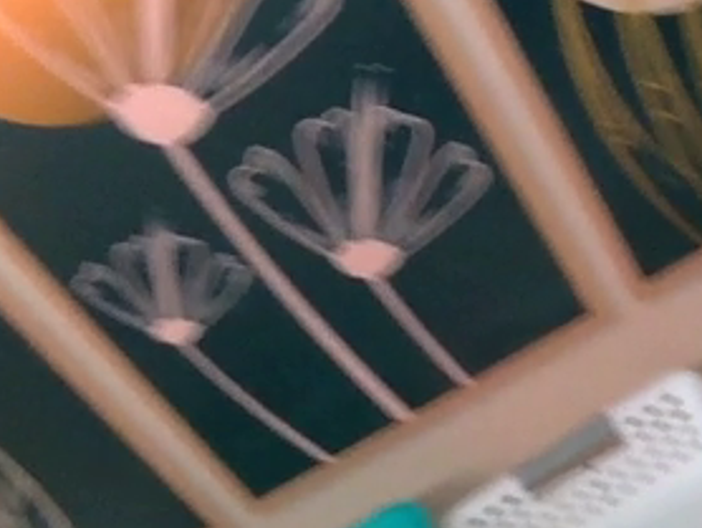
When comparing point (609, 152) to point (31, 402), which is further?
point (31, 402)

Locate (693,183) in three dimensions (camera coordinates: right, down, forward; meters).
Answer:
(0.239, -0.055, 0.701)

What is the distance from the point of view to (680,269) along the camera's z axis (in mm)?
729

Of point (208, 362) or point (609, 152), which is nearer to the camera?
point (609, 152)

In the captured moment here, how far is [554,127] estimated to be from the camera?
678 mm

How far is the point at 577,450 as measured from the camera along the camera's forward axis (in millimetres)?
690

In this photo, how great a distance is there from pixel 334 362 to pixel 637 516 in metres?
0.249

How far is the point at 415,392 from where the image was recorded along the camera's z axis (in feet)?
2.501

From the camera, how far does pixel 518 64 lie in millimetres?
658

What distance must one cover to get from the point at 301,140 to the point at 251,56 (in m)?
0.062

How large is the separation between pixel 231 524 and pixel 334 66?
0.383 meters

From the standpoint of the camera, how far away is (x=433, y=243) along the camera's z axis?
0.709 m

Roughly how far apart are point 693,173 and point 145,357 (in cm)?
41.2

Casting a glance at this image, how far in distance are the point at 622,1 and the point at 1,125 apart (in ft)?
1.318

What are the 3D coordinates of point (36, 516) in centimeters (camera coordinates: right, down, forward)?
(-25.4, 20.4, 79.1)

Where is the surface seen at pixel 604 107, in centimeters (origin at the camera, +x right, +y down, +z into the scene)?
(16.9, -10.2, 67.4)

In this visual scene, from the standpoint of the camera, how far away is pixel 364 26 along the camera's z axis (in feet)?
2.105

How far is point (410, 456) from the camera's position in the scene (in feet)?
2.581

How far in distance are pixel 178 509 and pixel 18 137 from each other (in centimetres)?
32.1

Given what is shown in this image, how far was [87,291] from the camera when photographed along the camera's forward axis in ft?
2.324
